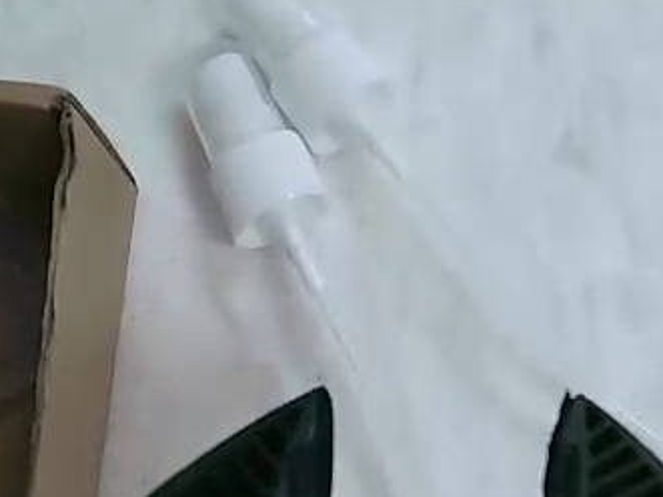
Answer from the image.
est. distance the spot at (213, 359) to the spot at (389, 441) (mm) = 45
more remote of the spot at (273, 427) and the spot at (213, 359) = spot at (213, 359)
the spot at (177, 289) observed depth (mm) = 216
